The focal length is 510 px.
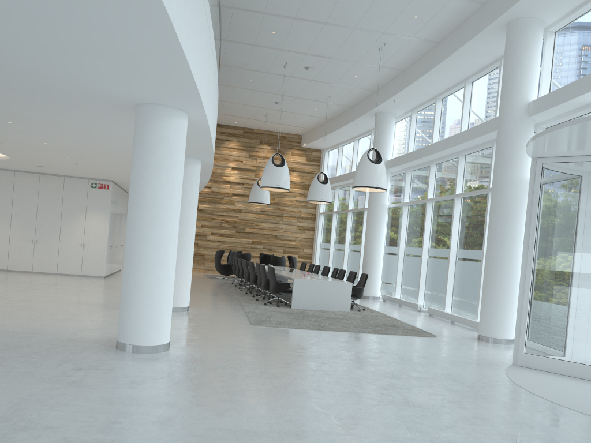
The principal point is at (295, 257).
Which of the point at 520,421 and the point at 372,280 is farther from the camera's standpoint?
the point at 372,280

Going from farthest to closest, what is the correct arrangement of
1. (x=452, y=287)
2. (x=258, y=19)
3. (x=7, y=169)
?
(x=7, y=169) → (x=452, y=287) → (x=258, y=19)

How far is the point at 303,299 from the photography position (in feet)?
40.5

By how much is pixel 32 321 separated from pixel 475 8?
33.5 ft

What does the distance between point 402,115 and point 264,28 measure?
6178mm

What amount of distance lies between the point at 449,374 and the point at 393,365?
0.74 meters

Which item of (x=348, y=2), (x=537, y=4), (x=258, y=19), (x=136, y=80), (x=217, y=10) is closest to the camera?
(x=136, y=80)

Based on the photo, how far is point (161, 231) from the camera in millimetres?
6397

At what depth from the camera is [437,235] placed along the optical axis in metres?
14.2

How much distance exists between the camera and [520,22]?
9.62 metres

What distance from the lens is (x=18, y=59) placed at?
5056 mm

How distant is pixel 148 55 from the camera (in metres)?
4.63

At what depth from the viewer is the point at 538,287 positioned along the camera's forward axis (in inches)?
298

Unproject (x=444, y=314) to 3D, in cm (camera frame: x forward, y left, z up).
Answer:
(1265, -369, -143)

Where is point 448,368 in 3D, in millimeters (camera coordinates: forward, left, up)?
(7045, -2101, -1542)

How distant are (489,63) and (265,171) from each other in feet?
20.6

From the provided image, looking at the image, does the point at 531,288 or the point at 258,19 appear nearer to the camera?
the point at 531,288

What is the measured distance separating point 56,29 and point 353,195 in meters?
17.1

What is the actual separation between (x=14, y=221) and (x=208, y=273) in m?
8.92

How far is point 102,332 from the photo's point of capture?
749 centimetres

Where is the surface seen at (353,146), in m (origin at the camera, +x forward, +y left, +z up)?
(20.74, -2.35, 4.47)

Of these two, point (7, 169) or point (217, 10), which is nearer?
point (217, 10)

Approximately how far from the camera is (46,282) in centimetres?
1340
